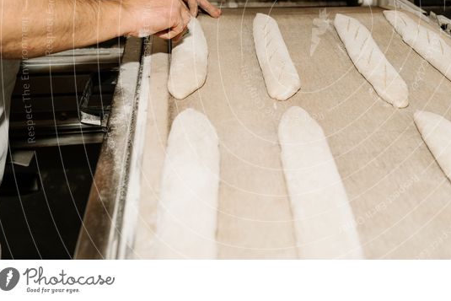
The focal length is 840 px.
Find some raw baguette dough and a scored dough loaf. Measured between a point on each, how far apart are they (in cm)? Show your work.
Raw baguette dough: at (316, 190), depth ≈ 137.0 cm
Scored dough loaf: at (189, 190), depth ≈ 135.1 cm
Gap across the image ≈ 20.4 cm
Depth gap = 137.0 − 135.1 = 1.9 cm
Straight-line distance = √(gap across the image² + depth gap²) = √(20.4² + 1.9²) = 20.5 cm
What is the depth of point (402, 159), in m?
1.482
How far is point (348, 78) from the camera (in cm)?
182.4
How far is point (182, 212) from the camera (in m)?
1.307
